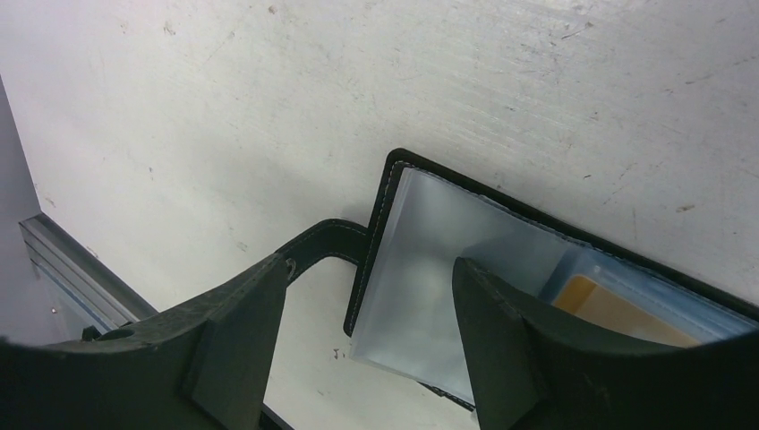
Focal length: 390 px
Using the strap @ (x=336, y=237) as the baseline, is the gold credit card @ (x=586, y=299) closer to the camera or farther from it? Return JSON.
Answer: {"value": "closer"}
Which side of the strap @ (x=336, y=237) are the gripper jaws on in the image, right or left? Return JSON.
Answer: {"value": "right"}
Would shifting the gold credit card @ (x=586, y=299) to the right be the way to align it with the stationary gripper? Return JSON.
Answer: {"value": false}
